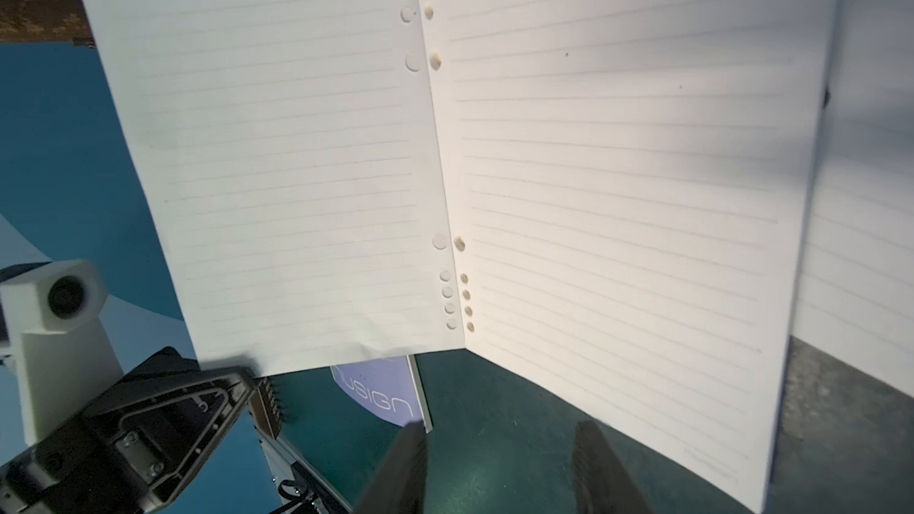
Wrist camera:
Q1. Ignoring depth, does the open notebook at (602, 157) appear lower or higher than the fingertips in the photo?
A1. higher

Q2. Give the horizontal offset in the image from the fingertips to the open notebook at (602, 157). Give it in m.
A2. right by 0.040

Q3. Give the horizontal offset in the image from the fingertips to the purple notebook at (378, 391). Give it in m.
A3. left by 0.089

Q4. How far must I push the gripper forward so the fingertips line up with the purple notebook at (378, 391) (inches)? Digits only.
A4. 6.9

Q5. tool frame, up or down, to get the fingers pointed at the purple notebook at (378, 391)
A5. down

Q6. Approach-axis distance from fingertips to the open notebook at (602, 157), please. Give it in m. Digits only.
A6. 0.083

